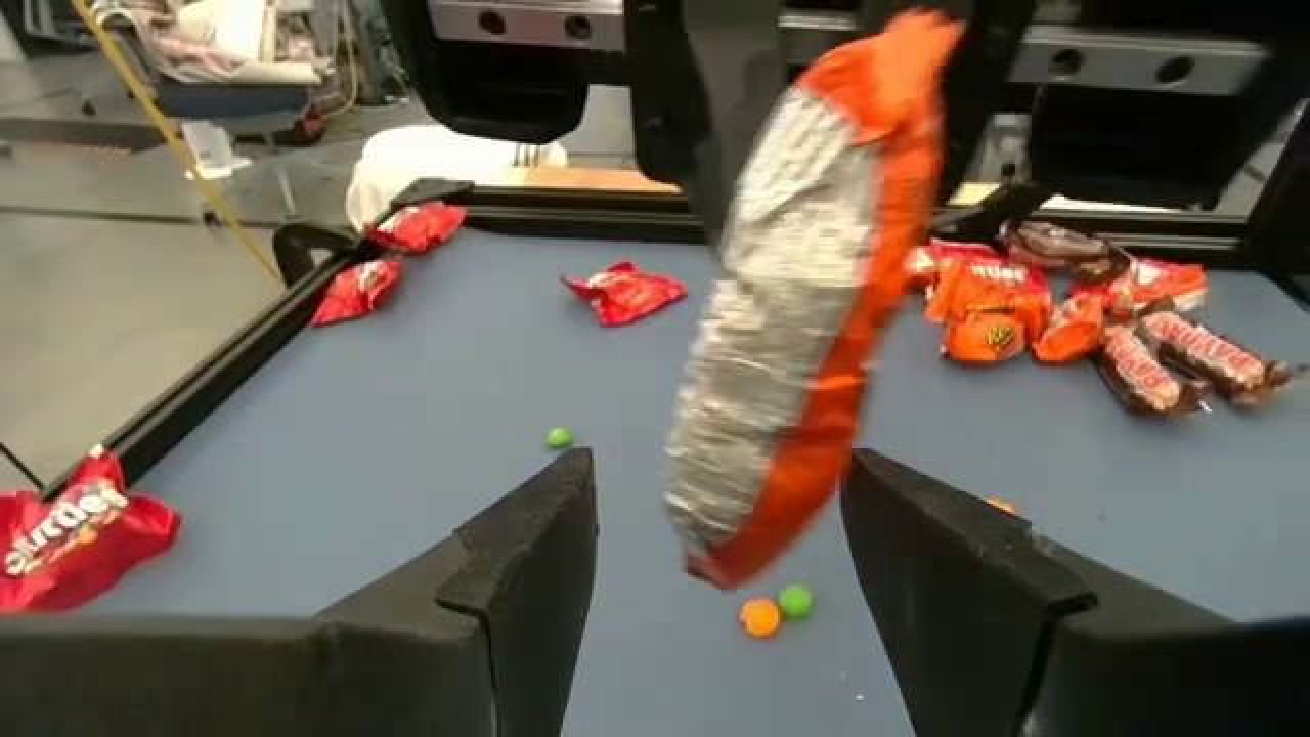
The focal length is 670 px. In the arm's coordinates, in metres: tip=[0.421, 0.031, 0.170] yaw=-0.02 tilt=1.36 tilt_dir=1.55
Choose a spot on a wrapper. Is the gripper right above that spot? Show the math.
Wrapper: pixel (774, 328)
Spot straight below the gripper: (721, 490)
Offset right in the image ≈ 0.004 m
Offset up in the image ≈ -0.015 m (as if seen from straight overhead; perspective puts the point's pixel above the landing spot)
Image right, in the arm's axes = (cos(yaw), sin(yaw)) = (cos(-0.02), sin(-0.02)) = (1.000, -0.020)
Image up, in the arm's axes = (-sin(yaw), cos(yaw)) = (0.020, 1.000)
Move = offset right * image right + offset up * image up = 0.004 * (1.000, -0.020) + (-0.015) * (0.020, 1.000) = (0.004, -0.015) m
New position = tip + move = (0.421, 0.031) + (0.004, -0.015) = (0.425, 0.016) m
Distance to move = sqrt(0.004^2 + (-0.015)^2) = 0.016 m
Lined up (within 0.02 m)? 0.016 < 0.02, so yes
